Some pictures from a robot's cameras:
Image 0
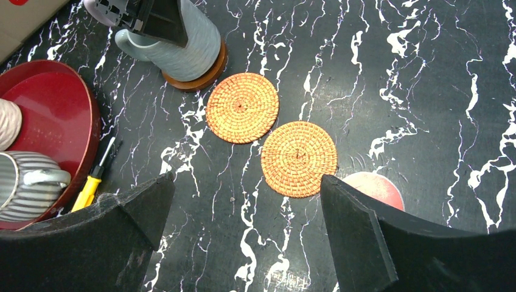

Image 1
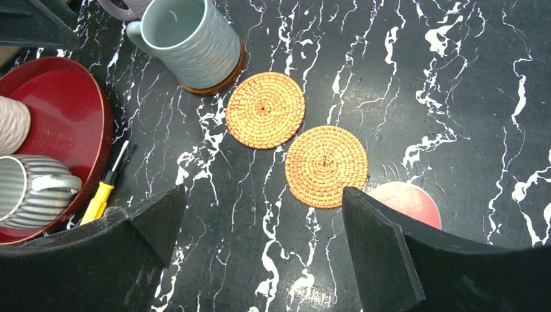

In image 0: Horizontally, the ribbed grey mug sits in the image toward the left.
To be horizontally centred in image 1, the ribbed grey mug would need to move right.
